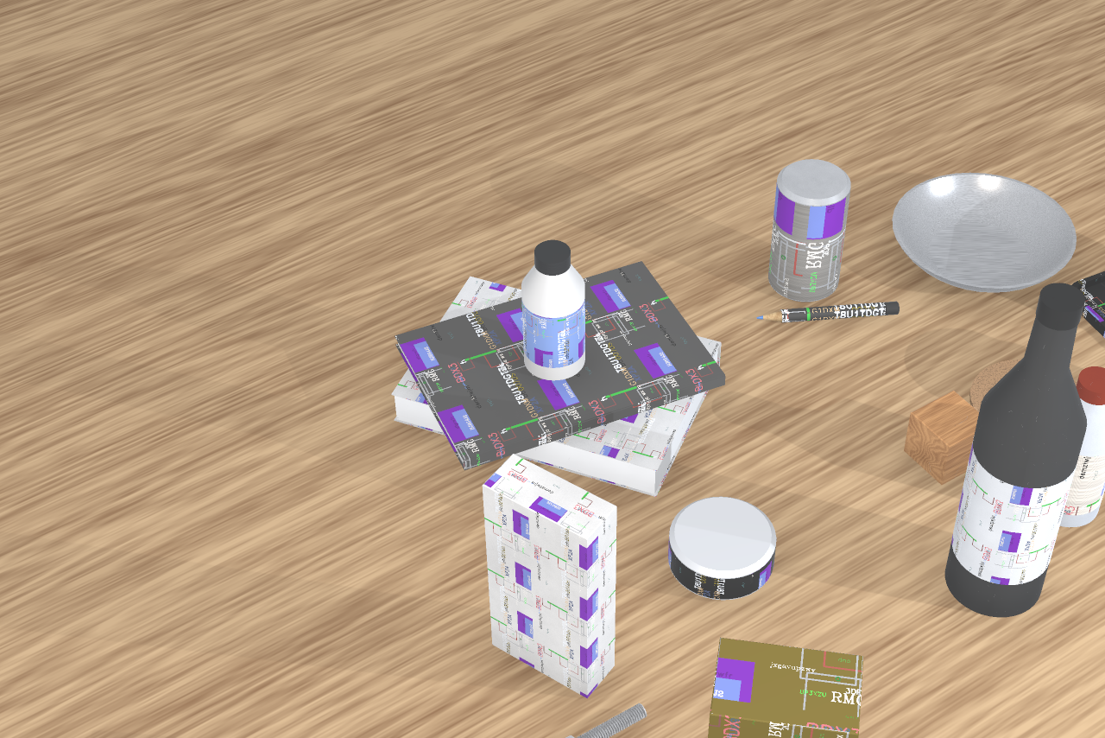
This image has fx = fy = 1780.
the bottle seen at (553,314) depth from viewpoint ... 4.8ft
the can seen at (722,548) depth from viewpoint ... 4.6ft
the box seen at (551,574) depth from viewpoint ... 4.2ft
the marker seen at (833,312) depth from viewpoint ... 5.4ft
